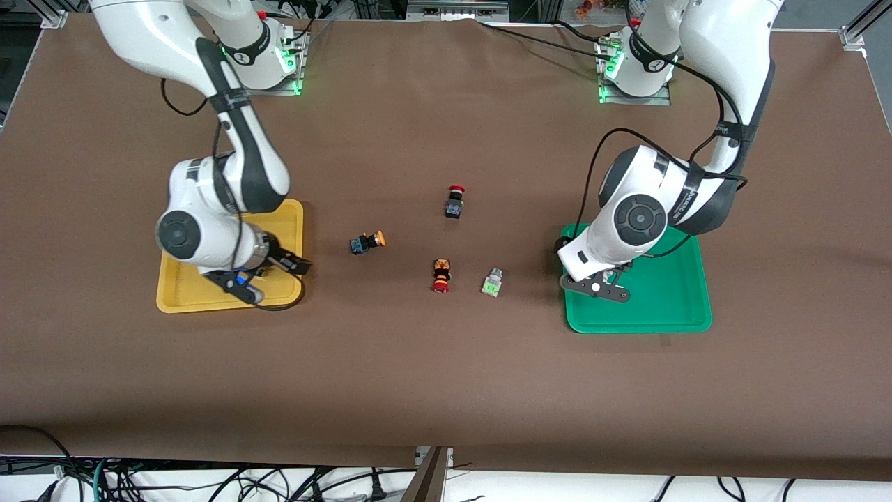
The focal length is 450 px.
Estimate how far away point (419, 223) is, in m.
1.131
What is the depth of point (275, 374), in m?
1.014
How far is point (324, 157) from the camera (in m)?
1.187
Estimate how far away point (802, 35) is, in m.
1.315
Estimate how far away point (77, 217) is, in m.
1.137
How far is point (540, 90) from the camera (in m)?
1.256
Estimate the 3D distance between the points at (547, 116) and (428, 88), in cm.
33.3
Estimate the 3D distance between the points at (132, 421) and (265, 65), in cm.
91.1
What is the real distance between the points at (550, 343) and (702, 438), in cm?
36.6
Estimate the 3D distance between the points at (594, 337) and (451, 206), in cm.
45.8
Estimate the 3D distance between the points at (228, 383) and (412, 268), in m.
0.480
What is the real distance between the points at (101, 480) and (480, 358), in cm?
83.8
